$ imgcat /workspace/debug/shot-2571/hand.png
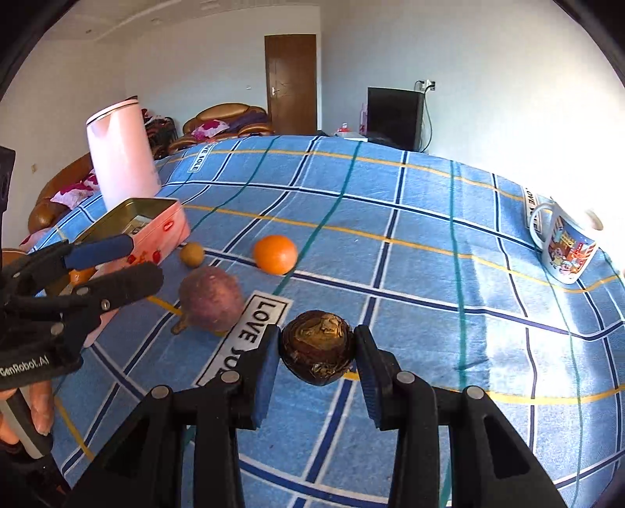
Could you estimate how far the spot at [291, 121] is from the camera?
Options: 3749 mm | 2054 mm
3749 mm
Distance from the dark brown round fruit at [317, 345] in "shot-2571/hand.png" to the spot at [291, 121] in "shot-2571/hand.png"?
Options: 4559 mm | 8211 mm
4559 mm
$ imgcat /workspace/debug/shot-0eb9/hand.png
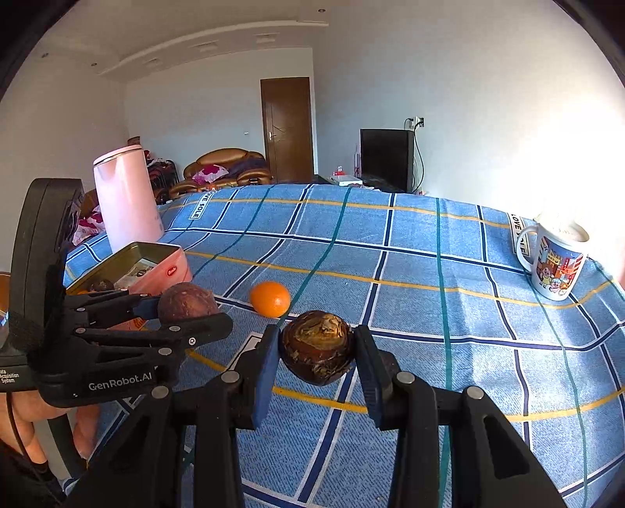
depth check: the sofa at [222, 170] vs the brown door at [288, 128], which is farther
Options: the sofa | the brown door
the brown door
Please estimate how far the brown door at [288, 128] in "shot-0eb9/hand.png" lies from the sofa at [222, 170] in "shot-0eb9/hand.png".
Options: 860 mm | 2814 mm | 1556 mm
1556 mm
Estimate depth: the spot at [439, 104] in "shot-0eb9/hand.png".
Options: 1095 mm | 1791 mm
1095 mm
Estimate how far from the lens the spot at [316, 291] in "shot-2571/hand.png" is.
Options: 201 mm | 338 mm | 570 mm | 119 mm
201 mm
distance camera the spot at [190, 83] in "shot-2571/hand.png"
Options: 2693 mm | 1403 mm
2693 mm
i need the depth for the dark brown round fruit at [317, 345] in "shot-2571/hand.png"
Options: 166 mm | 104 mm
104 mm
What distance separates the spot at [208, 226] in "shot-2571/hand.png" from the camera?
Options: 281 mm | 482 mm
281 mm
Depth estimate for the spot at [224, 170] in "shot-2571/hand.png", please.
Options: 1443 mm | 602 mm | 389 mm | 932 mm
389 mm
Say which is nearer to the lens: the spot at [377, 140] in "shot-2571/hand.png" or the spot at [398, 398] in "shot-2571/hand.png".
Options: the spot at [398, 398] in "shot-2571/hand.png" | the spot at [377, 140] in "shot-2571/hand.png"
the spot at [398, 398] in "shot-2571/hand.png"
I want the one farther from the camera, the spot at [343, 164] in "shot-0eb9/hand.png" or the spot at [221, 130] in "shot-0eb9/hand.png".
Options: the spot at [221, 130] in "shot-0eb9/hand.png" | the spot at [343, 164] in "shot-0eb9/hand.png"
the spot at [221, 130] in "shot-0eb9/hand.png"
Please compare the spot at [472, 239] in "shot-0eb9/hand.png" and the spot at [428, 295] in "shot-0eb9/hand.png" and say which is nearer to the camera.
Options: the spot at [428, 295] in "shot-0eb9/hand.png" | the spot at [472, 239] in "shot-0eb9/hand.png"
the spot at [428, 295] in "shot-0eb9/hand.png"
